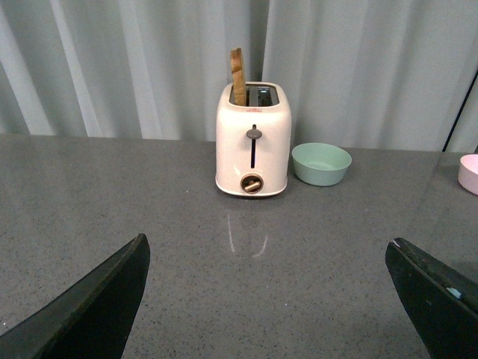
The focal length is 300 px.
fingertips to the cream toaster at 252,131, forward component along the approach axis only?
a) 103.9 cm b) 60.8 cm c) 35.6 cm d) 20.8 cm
c)
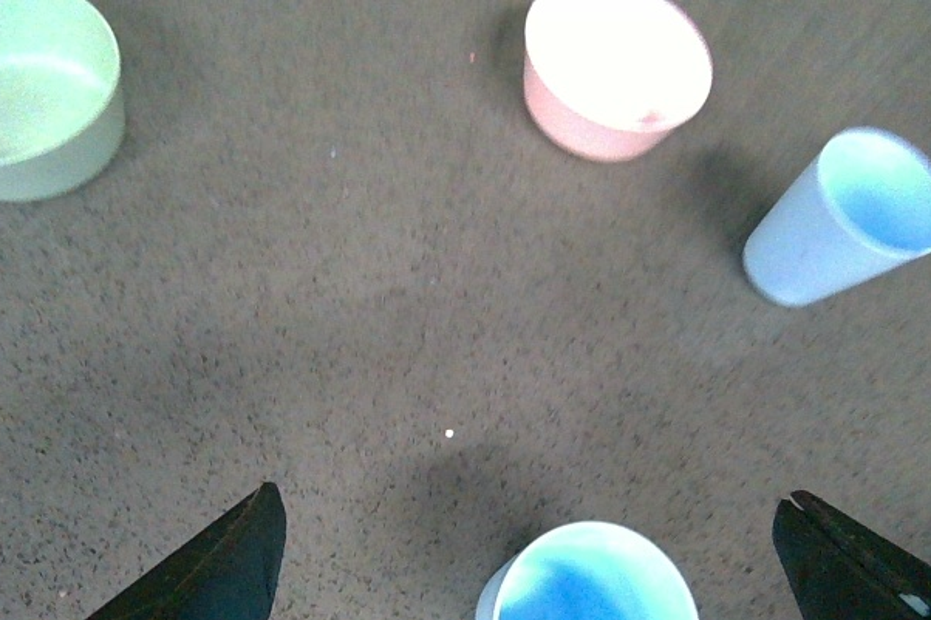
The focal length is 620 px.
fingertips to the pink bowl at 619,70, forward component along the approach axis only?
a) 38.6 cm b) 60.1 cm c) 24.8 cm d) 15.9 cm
a)
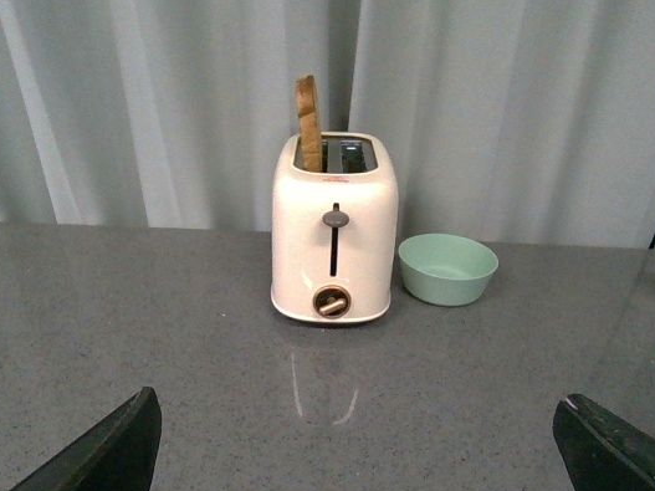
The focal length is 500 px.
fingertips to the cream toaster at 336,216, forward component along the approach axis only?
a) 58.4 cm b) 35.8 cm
b)
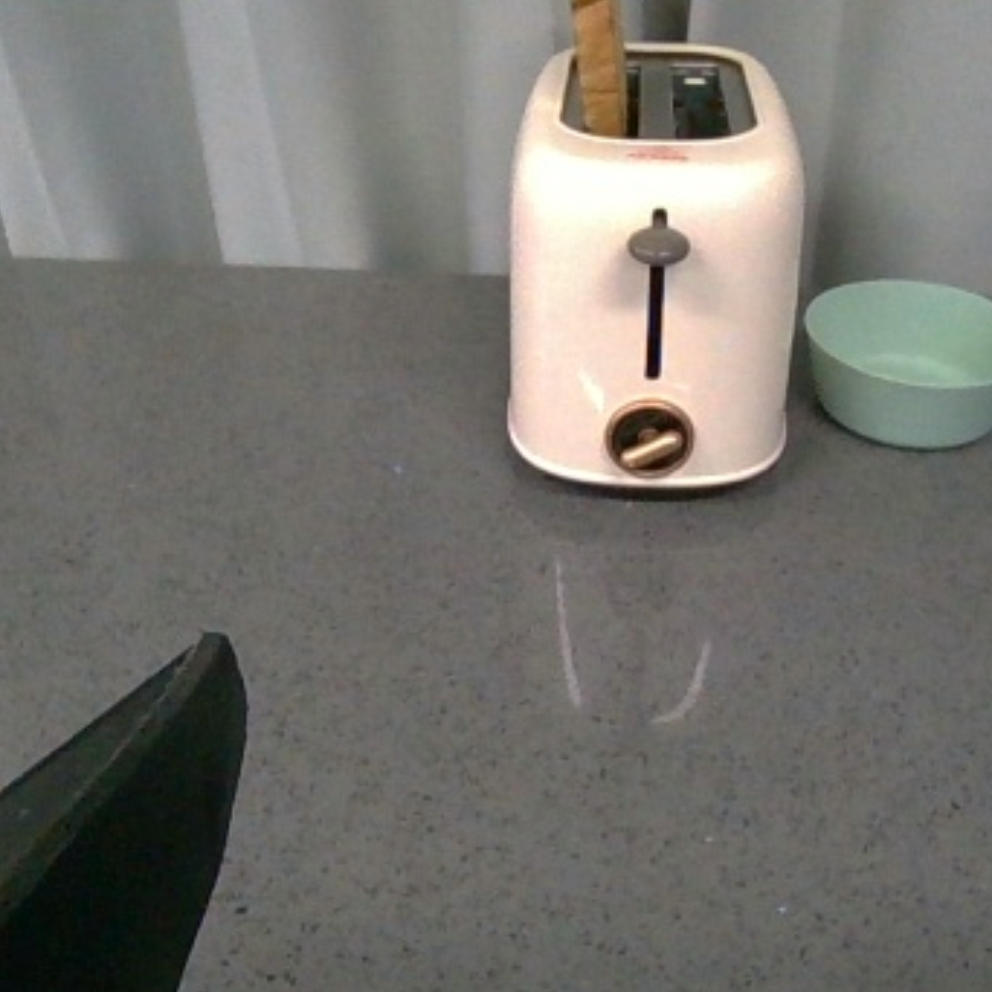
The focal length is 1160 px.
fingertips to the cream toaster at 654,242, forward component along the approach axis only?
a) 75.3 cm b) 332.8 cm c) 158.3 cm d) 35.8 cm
d)
